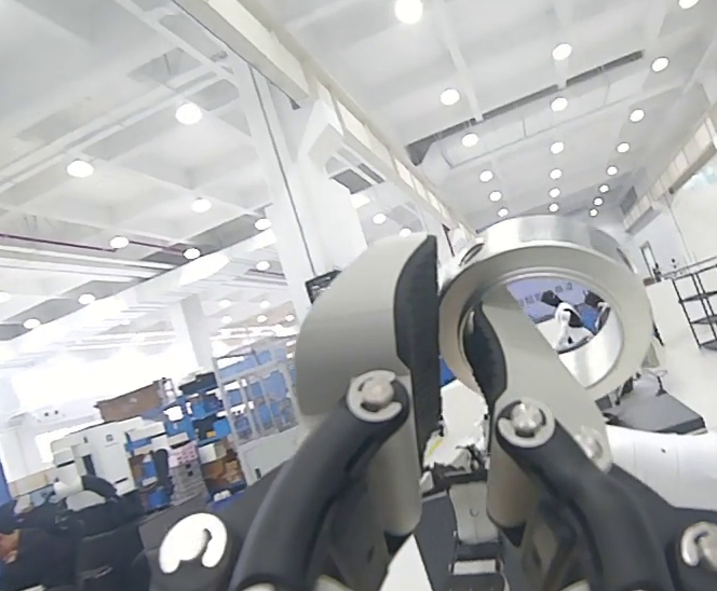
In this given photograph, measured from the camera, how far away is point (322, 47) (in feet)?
15.685

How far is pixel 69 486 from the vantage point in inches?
165.01

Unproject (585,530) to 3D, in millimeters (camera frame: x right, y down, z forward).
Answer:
(32, 33, 68)

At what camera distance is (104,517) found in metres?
3.996

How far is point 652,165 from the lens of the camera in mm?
6609

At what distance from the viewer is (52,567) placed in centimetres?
302.2

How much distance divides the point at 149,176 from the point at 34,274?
8.390ft

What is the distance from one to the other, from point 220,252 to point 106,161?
2.265 m

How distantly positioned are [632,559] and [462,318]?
0.223 ft

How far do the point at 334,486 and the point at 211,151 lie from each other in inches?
235.97

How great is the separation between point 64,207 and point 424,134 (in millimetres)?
4205

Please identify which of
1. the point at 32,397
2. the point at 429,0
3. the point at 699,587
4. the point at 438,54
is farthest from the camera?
the point at 32,397

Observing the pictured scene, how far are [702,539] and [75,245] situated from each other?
7.832 m

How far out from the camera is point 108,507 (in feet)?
13.297

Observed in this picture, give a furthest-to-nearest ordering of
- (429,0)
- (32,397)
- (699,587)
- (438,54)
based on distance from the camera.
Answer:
(32,397), (438,54), (429,0), (699,587)

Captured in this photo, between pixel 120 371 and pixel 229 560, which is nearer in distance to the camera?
pixel 229 560

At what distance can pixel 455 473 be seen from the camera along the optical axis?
45.8cm

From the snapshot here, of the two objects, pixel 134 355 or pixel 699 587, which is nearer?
pixel 699 587

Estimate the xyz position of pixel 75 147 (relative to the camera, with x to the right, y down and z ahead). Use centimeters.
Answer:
(-250.8, -132.4, 498.5)

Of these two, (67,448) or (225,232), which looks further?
(225,232)

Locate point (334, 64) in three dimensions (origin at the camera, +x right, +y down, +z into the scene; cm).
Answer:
(-23.4, -221.6, 499.9)

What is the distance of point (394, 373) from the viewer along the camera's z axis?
100 mm

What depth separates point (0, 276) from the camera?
7.025m
